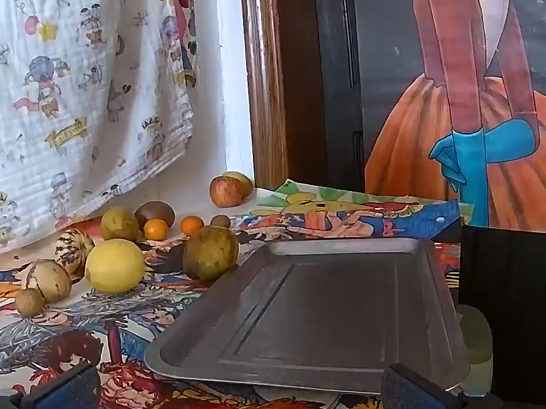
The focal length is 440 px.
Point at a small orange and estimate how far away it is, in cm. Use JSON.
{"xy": [156, 228], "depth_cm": 58.8}
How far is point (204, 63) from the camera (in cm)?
80.2
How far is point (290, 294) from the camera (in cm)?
38.5
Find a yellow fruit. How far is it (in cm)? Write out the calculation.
Location: (117, 262)
Opposite edges: (86, 266), (145, 266)
Size in the image = 145 - 86 = 59 px
Real size ≈ 5.6 cm
Distance = focal length · real size / size in the image = 440 · 5.6 / 59 = 41.8 cm
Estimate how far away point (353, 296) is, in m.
0.36
